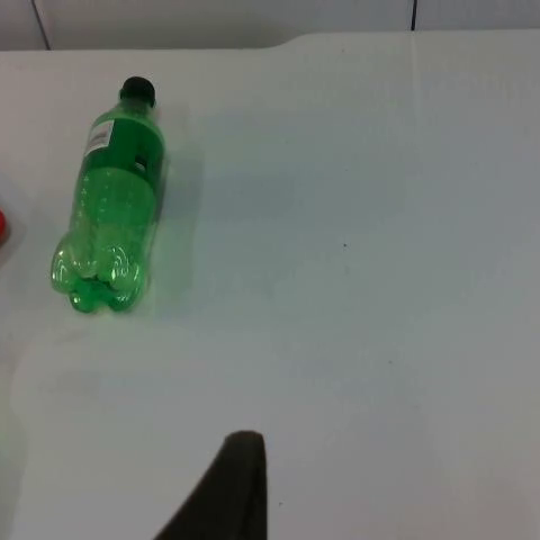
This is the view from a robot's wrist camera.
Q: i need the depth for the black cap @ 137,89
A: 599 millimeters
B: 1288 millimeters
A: A
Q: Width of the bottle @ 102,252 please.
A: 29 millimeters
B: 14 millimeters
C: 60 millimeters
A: C
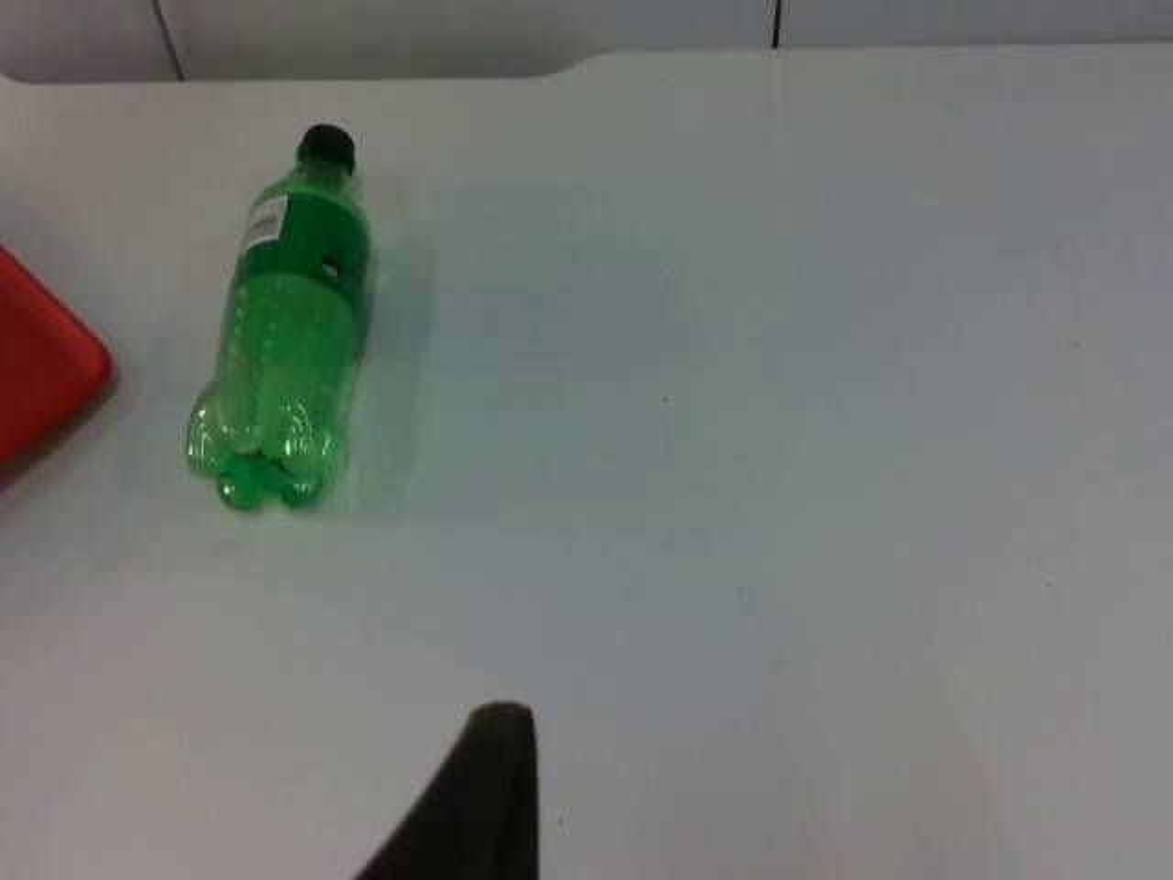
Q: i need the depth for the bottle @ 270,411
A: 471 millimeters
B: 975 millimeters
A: A
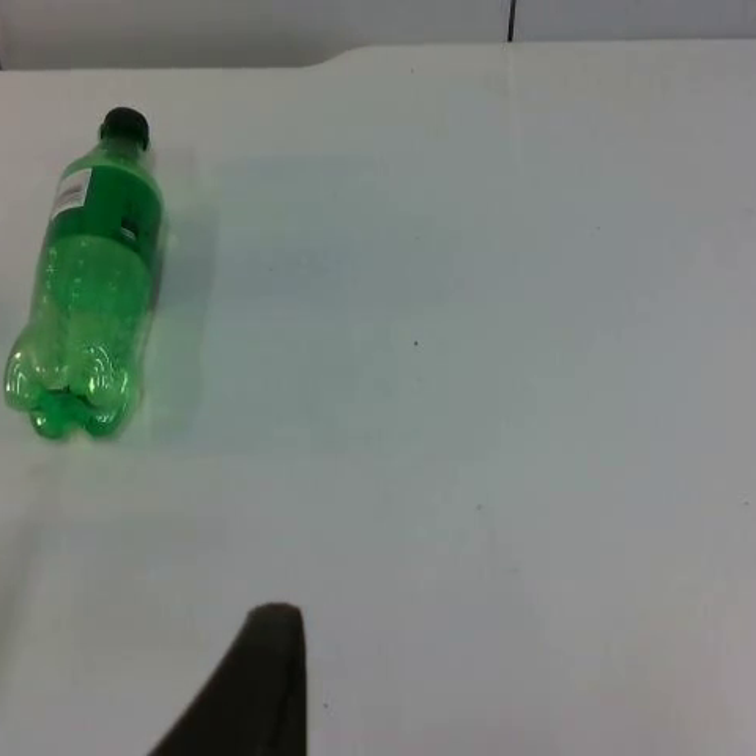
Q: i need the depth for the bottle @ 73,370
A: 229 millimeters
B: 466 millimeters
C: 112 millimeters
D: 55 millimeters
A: B
